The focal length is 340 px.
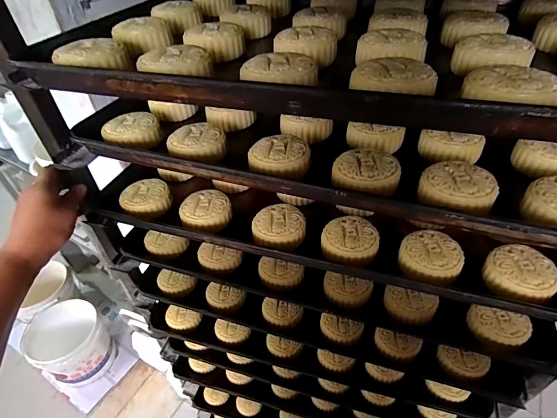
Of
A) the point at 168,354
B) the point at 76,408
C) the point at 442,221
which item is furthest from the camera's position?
the point at 76,408

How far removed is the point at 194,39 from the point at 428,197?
0.291 m

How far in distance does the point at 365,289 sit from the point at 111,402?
4.515 feet

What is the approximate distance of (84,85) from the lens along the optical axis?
0.986 feet

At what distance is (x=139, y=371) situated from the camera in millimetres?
1457

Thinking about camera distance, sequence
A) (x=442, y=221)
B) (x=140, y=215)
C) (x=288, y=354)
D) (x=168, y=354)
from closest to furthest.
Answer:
(x=442, y=221) → (x=140, y=215) → (x=288, y=354) → (x=168, y=354)

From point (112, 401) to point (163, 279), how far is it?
1110 mm

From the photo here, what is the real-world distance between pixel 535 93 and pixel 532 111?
34 mm

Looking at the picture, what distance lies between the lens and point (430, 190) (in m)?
0.314

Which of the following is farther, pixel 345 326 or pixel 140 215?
pixel 345 326

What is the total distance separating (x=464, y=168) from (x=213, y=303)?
0.423 m

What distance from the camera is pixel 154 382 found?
4.665 feet

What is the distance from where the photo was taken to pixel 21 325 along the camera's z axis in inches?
54.35

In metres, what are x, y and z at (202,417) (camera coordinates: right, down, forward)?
(-0.217, 0.599, 0.997)

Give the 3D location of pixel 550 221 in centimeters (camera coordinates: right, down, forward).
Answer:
(22.8, 1.0, 28.4)

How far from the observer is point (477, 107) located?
219mm

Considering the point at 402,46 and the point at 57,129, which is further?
the point at 57,129

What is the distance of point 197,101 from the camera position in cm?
29.4

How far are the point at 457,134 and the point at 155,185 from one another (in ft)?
1.278

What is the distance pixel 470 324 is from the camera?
0.428m

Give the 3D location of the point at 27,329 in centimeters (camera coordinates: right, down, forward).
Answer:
(-99.4, 47.8, 138.6)

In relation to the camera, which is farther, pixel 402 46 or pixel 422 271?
pixel 422 271

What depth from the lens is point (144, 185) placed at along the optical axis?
491mm
